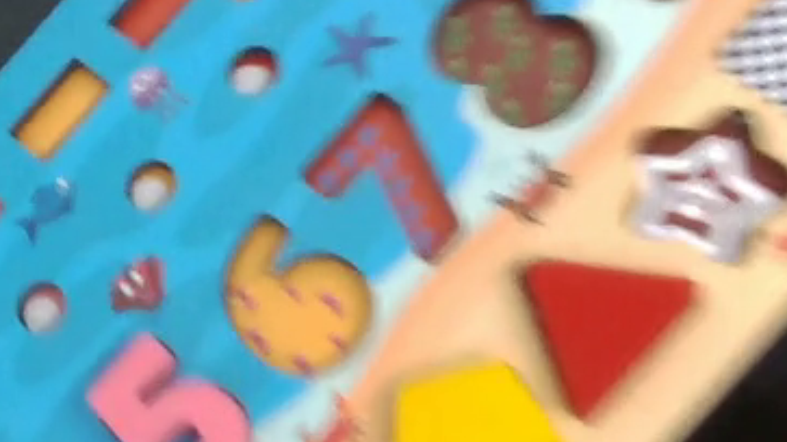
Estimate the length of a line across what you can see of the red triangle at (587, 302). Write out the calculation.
True span ≈ 2.9 cm
Edge pixels: (545, 260), (643, 358)
Span in the image = √((643 - 545)² + (358 - 260)²) = 139 px
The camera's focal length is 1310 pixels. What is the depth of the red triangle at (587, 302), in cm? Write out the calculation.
Depth = focal length · true span / span in the image = 1310 · 2.9 / 139 = 27.3 cm
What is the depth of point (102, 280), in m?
0.31
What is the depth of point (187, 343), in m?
0.30
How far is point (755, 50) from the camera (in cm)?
28.8
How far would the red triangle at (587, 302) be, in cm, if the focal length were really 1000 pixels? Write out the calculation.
Depth = focal length · true span / span in the image = 1000 · 2.9 / 139 = 20.9 cm
